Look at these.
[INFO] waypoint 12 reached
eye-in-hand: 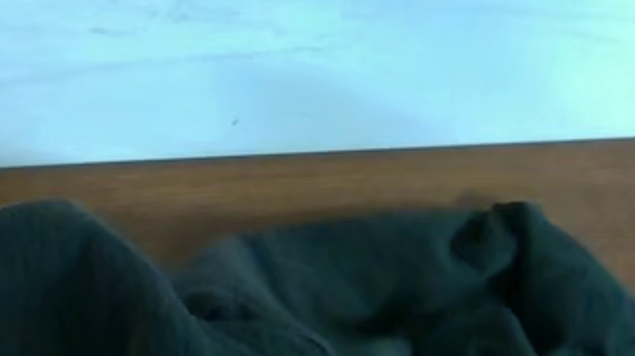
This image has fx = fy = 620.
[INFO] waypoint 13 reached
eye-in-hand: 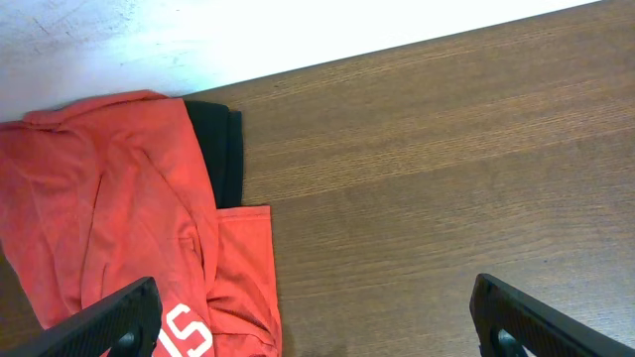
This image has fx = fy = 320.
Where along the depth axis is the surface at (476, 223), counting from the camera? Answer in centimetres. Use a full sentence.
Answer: The surface at (476, 223) appears at a camera distance of 32.4 centimetres.
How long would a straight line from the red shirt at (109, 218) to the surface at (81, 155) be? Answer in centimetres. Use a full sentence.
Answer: The distance from the red shirt at (109, 218) to the surface at (81, 155) is 8.8 centimetres.
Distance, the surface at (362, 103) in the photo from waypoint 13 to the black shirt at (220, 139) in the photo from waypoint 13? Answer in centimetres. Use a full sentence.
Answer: From the surface at (362, 103) in the photo from waypoint 13 to the black shirt at (220, 139) in the photo from waypoint 13 it is 16.4 centimetres.
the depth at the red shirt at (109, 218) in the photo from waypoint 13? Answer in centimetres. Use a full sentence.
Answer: Seen from the camera, the red shirt at (109, 218) in the photo from waypoint 13 lies at a depth of 33.6 centimetres.
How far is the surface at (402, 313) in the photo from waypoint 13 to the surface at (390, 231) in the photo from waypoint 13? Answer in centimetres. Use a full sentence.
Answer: The distance separating the surface at (402, 313) in the photo from waypoint 13 and the surface at (390, 231) in the photo from waypoint 13 is roughly 8.1 centimetres.
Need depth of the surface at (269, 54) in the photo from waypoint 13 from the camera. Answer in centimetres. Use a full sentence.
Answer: From where the picture was taken, the surface at (269, 54) in the photo from waypoint 13 is about 34.2 centimetres away.
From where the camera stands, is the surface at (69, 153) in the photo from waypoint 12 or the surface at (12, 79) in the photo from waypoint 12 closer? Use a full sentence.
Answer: Looking at the surface at (69, 153) in the photo from waypoint 12 and the surface at (12, 79) in the photo from waypoint 12, what sits nearer the lens is the surface at (12, 79) in the photo from waypoint 12.
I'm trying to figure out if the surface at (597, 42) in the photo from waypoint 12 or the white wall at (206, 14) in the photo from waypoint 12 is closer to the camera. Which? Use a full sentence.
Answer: From the camera's viewpoint, the closer of the surface at (597, 42) in the photo from waypoint 12 and the white wall at (206, 14) in the photo from waypoint 12 is the white wall at (206, 14) in the photo from waypoint 12.
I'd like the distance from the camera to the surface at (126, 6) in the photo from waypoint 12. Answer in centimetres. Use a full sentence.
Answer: The depth of the surface at (126, 6) in the photo from waypoint 12 is 25.3 centimetres.
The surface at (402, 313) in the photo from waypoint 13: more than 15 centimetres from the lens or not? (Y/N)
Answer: Y
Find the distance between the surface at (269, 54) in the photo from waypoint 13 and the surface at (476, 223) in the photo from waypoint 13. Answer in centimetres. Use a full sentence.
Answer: The surface at (269, 54) in the photo from waypoint 13 and the surface at (476, 223) in the photo from waypoint 13 sit about 27.6 centimetres from each other.
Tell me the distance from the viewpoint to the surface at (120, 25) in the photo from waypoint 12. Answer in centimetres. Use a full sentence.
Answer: The distance from the camera to the surface at (120, 25) in the photo from waypoint 12 comes out to 26.1 centimetres.
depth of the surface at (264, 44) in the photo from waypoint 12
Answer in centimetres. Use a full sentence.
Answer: The surface at (264, 44) in the photo from waypoint 12 is at a depth of 29.9 centimetres.
